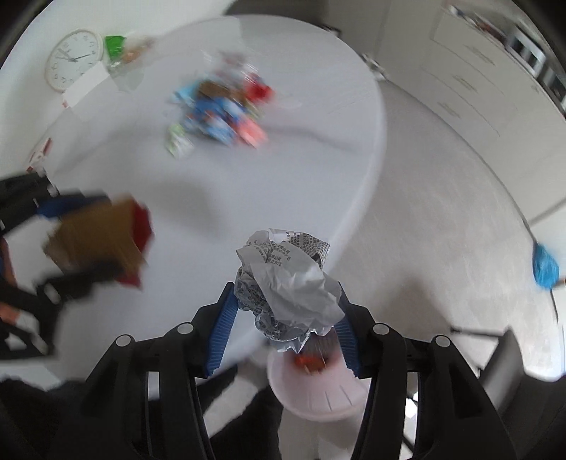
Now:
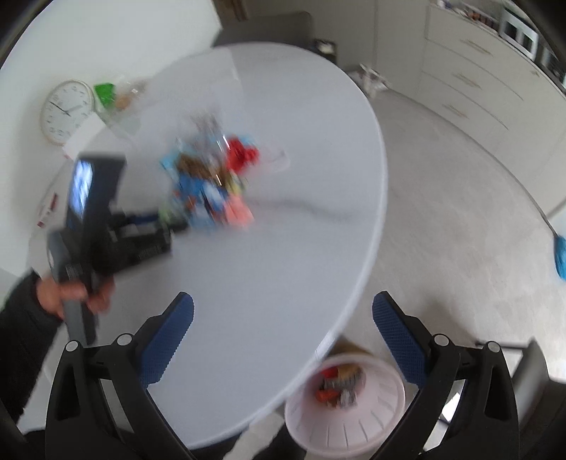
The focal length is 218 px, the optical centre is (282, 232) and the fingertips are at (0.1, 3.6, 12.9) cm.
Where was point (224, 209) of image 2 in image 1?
[241, 124]
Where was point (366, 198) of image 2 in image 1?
[366, 137]
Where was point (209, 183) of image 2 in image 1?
[229, 101]
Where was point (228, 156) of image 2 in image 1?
[248, 87]
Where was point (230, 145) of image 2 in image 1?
[251, 80]
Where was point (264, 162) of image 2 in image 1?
[277, 100]
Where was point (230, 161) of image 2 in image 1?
[249, 91]
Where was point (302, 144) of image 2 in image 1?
[311, 92]
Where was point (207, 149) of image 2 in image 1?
[231, 77]
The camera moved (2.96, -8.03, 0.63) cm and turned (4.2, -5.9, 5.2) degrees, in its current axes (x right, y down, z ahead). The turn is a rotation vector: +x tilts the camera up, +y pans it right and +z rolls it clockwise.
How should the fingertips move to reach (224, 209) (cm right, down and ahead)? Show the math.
Same point in image 1: (241, 124)
Lens distortion: too large to triangulate
Depth ≈ 24.6 cm
Right of the camera ≈ -6.8 cm
Down from the camera ≈ -2.7 cm
From the fingertips = (right, down, depth) - fingertips = (-6.8, -2.7, 24.6) - (0.1, 3.6, 12.9) = (-6.9, -6.3, 11.7) cm
Between the fingers? no
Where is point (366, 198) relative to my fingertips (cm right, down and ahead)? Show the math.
Same point in image 1: (366, 137)
Lens distortion: too large to triangulate
Depth ≈ 26.0 cm
Right of the camera ≈ 10.6 cm
Down from the camera ≈ -4.3 cm
From the fingertips = (right, down, depth) - fingertips = (10.6, -4.3, 26.0) - (0.1, 3.6, 12.9) = (10.5, -7.9, 13.1) cm
Between the fingers? no
